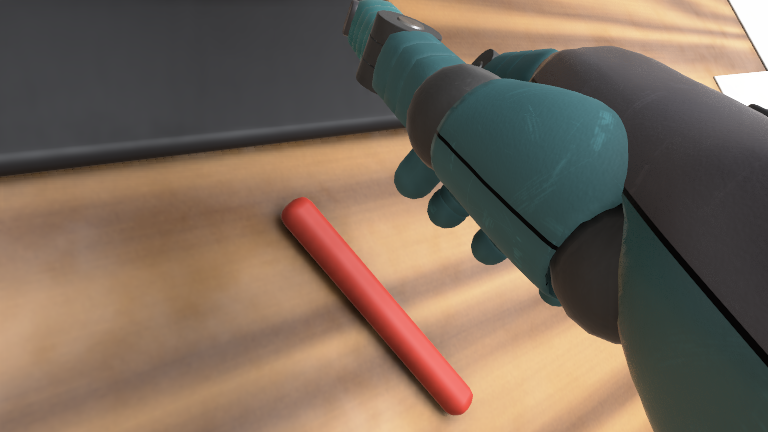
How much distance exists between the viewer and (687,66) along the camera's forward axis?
2.133ft

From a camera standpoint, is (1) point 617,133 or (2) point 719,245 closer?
(2) point 719,245

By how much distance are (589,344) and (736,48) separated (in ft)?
2.080

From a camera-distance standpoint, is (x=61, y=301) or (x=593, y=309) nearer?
(x=593, y=309)

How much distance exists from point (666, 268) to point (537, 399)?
0.905 ft

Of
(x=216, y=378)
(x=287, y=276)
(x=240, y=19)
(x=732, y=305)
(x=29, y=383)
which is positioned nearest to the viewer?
(x=732, y=305)

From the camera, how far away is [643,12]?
63.3 cm

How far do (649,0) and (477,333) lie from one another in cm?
53.2

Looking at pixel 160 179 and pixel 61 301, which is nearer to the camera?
pixel 61 301

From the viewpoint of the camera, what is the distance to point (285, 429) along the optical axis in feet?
0.756

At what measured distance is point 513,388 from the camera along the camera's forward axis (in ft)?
1.019

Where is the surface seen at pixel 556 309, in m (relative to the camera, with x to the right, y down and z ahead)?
(0.107, 0.058, 0.357)

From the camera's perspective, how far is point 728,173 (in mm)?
66

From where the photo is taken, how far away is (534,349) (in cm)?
33.2

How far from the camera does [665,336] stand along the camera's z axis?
0.209ft

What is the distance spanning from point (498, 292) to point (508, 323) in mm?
18

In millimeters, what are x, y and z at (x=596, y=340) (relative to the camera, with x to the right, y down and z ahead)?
(137, 80, 368)

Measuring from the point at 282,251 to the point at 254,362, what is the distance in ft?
0.169

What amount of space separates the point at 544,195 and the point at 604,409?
1.015 ft

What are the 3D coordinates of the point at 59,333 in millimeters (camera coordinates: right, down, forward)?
(-112, 41, 198)

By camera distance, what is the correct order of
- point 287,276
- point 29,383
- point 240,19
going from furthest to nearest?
point 240,19
point 287,276
point 29,383

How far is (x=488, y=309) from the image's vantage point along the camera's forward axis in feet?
1.057

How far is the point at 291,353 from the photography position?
0.244m
